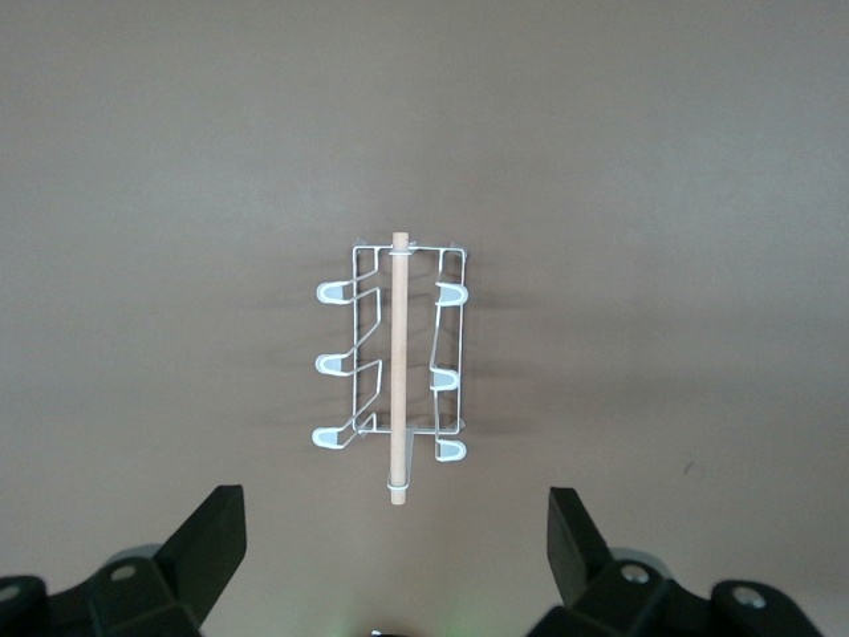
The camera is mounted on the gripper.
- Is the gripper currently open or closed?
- The gripper is open.
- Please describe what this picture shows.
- Two black gripper fingers are spread apart before a plain greyish-beige surface, on which there is a white wire rack with looped, white-tipped prongs and a light wooden rod running along its middle.
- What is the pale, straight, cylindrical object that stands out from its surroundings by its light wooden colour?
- A wooden rod
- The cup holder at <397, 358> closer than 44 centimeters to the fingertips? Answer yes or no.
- yes
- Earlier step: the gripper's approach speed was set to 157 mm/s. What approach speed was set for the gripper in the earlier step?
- 157 mm/s
